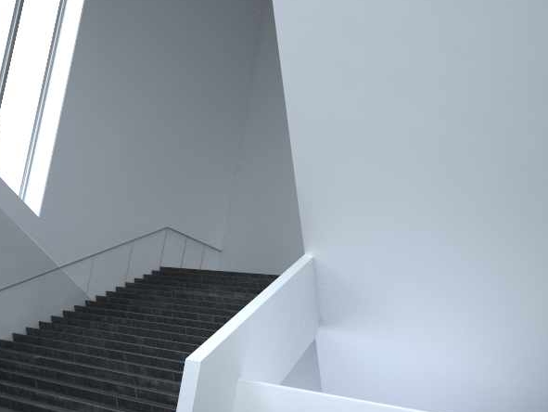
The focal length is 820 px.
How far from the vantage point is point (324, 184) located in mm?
15014

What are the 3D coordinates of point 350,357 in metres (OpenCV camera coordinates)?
(1.73, 3.41, 18.28)

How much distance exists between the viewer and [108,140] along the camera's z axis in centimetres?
1997

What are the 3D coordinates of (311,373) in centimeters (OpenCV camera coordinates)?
(102, 461, 2240)

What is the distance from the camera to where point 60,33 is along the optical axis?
18.9m

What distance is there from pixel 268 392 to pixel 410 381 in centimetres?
573

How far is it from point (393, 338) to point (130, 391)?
5.83 meters

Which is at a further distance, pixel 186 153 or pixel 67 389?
pixel 186 153

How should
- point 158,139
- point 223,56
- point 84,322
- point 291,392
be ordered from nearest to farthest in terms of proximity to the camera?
point 291,392
point 84,322
point 158,139
point 223,56

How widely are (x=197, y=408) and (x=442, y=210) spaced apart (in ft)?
16.6

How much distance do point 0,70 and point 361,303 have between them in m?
8.86

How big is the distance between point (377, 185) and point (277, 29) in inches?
120

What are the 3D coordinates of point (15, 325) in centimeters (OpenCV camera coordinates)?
(-546, 252, 1740)

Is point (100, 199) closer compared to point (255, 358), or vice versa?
point (255, 358)

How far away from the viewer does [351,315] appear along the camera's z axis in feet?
56.2

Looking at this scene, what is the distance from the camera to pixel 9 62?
17.5 metres

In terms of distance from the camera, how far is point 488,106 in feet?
36.9

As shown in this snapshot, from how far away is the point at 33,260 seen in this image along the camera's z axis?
17.8m

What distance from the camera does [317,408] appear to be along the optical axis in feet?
38.2

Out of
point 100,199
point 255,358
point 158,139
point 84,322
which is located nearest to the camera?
point 255,358

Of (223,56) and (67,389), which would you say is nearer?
(67,389)

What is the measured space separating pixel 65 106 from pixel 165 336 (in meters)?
5.86

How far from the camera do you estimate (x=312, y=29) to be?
12.8 m
